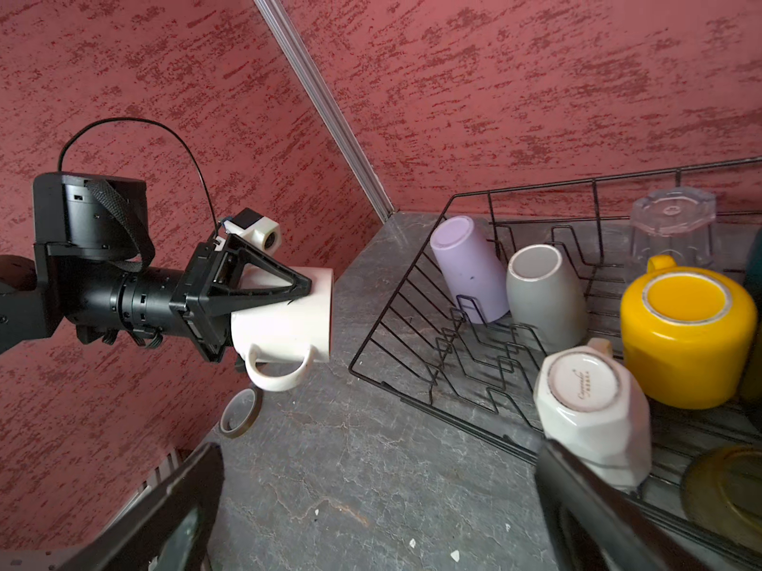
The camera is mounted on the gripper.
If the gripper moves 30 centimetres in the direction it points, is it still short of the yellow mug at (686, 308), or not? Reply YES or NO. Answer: NO.
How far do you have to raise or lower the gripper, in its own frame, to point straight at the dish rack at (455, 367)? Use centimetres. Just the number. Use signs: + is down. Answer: 23
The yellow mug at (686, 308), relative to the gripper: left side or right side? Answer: right
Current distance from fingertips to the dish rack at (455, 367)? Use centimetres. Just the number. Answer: 40
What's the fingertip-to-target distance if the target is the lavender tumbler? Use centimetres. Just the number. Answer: 34
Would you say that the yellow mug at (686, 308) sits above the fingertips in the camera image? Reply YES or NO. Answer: YES.
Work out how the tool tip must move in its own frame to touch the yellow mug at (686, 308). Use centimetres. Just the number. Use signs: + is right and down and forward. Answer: [24, 4, 15]
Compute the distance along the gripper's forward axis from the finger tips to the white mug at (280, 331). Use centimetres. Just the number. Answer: 16
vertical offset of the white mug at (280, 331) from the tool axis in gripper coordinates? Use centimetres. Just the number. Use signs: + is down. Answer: 7
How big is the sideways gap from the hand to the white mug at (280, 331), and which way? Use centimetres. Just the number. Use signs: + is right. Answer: -7
